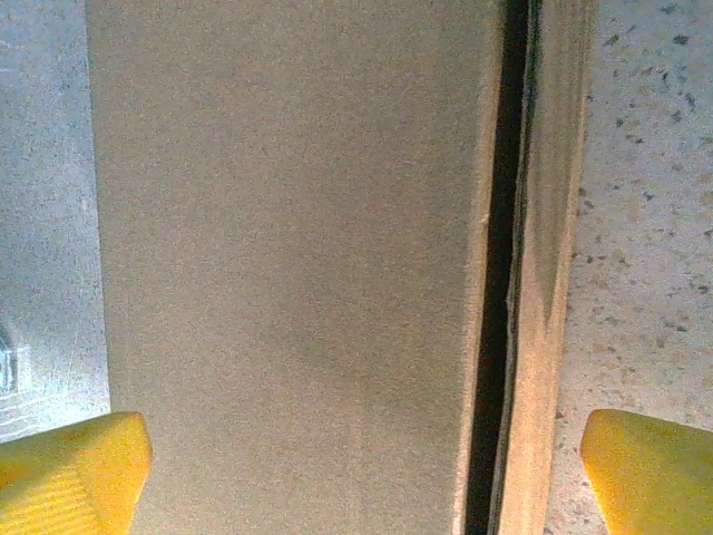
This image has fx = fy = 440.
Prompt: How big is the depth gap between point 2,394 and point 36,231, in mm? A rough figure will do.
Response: 133 millimetres.

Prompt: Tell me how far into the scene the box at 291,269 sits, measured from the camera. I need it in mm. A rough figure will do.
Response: 133 millimetres.

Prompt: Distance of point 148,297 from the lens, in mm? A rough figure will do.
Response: 164 millimetres.

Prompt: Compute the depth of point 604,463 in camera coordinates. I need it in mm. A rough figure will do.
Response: 86 millimetres.

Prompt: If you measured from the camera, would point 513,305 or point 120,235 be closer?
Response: Point 513,305.

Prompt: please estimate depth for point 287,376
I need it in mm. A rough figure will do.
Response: 139 millimetres.

